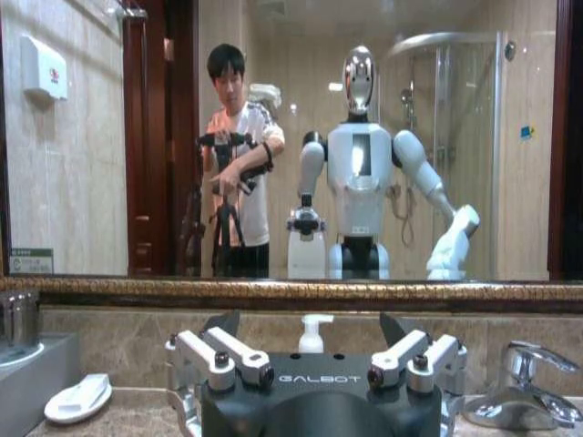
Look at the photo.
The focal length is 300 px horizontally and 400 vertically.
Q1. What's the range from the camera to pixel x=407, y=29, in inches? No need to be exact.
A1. Looks like 103 in.

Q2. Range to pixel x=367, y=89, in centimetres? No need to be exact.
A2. Maybe 117 cm.

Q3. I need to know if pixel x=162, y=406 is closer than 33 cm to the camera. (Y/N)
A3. N

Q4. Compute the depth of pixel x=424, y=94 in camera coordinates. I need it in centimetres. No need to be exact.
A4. Close to 212 cm.

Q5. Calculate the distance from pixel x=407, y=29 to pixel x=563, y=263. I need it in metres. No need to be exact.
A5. Close to 1.85 m.

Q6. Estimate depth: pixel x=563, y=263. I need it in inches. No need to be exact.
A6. About 63 in from the camera.

